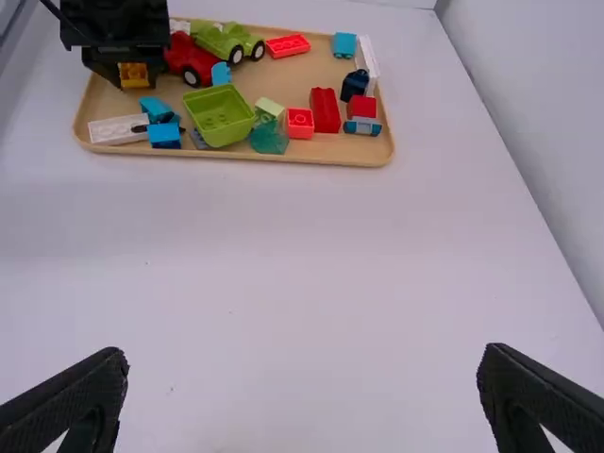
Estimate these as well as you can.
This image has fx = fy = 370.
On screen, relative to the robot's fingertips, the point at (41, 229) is higher.
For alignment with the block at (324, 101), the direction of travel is right.
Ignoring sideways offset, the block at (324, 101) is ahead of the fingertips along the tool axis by 43.5 centimeters.
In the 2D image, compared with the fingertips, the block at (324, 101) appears higher.
